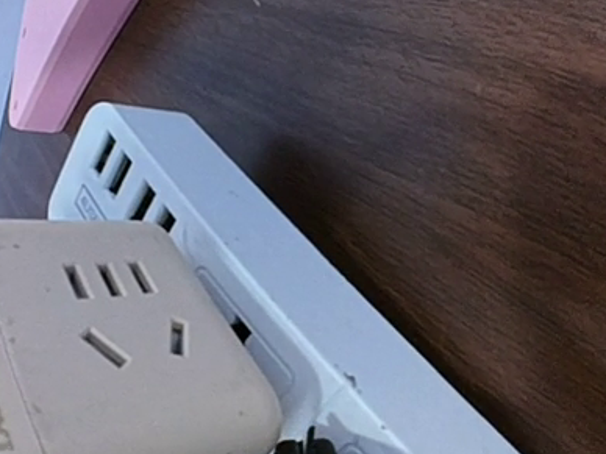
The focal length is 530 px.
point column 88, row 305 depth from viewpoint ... 7.9 centimetres
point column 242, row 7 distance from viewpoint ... 17.7 centimetres
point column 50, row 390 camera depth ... 6.3 centimetres
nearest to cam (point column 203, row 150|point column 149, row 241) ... point column 149, row 241
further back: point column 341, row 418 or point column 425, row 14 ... point column 425, row 14
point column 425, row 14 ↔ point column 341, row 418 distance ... 10.0 centimetres
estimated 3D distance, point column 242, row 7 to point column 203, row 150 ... 7.2 centimetres
